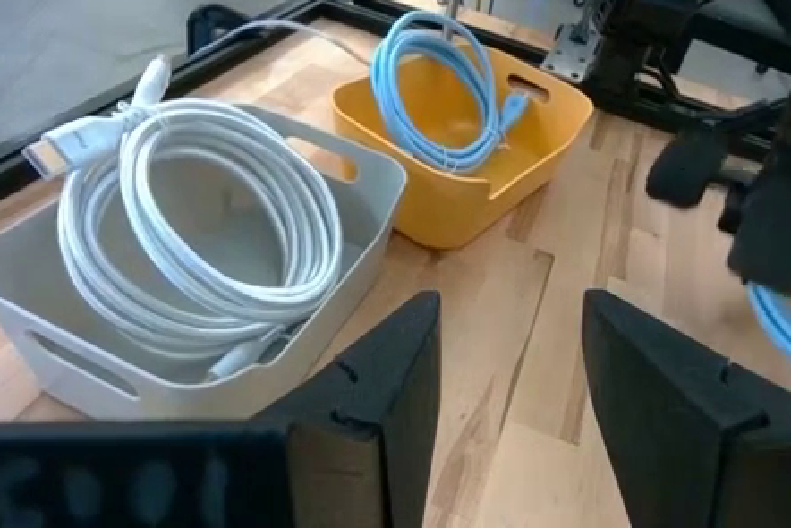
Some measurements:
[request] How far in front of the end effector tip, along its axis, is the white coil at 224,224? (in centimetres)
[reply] Close to 27.9 centimeters.
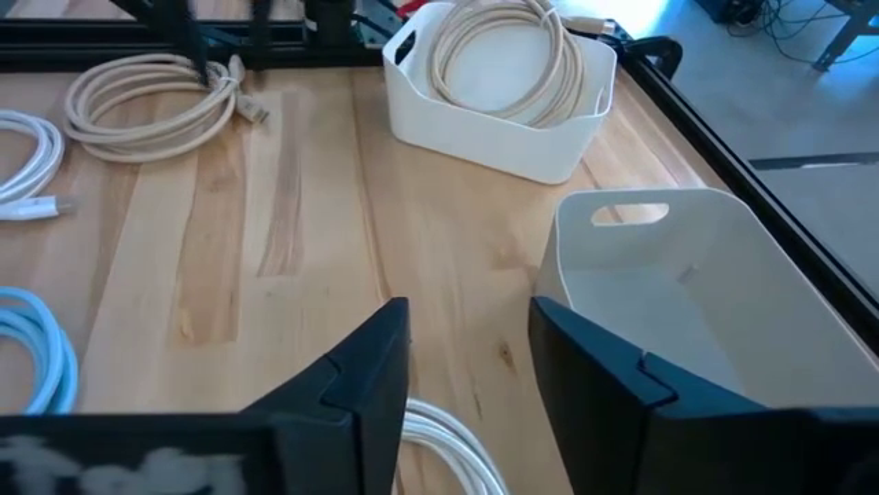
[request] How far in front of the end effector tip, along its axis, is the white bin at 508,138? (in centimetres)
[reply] Close to 29.9 centimeters.
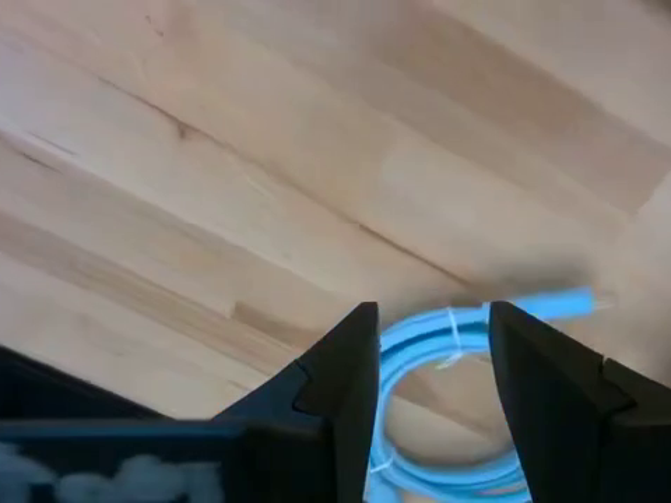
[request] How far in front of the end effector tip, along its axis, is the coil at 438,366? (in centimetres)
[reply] Close to 12.4 centimeters.
